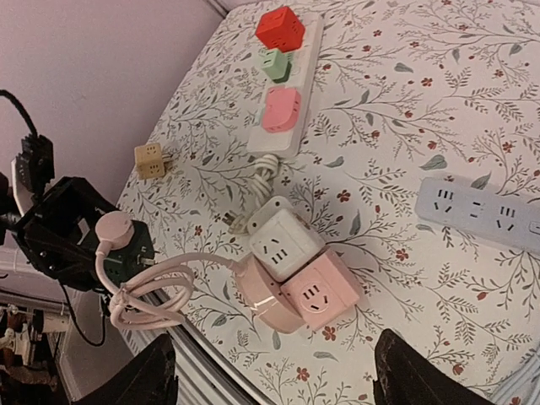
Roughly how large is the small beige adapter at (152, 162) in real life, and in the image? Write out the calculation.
Physical size ≈ 7.3 cm
Edge pixels: (151, 143), (154, 178)
Apparent size = √((154 − 151)² + (178 − 143)²) = 35 px
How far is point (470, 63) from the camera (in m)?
0.301
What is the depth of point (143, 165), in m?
0.546
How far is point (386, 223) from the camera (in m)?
0.314
